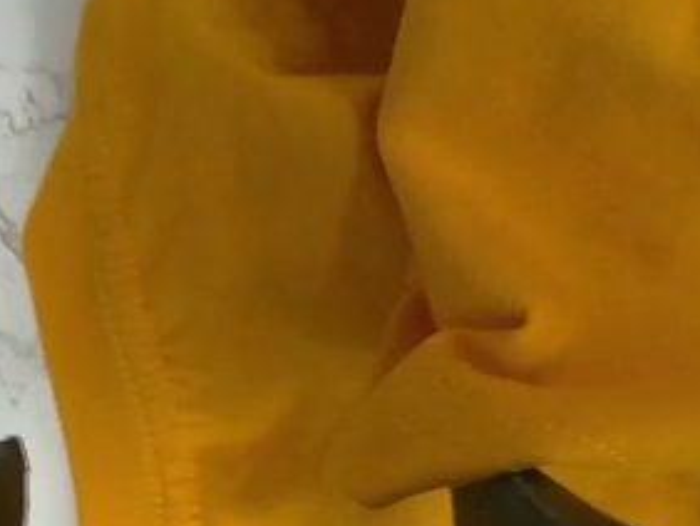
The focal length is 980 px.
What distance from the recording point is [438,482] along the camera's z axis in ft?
0.456

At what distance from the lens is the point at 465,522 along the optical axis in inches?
5.73

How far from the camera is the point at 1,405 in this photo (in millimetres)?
201

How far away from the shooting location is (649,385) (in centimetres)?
13.1

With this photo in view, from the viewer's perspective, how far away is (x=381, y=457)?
0.144 metres

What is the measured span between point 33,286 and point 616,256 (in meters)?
0.116

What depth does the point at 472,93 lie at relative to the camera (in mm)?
136

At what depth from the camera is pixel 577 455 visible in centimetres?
12.8

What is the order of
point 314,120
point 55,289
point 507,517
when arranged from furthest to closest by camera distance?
point 55,289 → point 314,120 → point 507,517

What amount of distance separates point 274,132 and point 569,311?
0.200ft

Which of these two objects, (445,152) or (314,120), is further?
(314,120)

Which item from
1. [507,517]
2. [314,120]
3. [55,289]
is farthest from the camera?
[55,289]

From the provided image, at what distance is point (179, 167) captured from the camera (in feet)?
0.581

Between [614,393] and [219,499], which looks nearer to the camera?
[614,393]

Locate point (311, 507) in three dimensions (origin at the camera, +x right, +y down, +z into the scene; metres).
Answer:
(-0.008, 0.049, 0.193)

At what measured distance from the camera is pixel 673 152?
0.131 metres

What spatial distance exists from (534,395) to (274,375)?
0.066 meters

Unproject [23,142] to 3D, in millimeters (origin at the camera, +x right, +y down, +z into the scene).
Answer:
(-66, -24, 194)

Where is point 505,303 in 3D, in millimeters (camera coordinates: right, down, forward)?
(21, 6, 134)

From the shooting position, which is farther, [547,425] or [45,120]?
[45,120]

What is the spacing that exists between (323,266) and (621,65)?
2.47 inches

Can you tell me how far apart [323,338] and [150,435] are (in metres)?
0.042

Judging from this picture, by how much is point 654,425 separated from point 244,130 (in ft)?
0.275
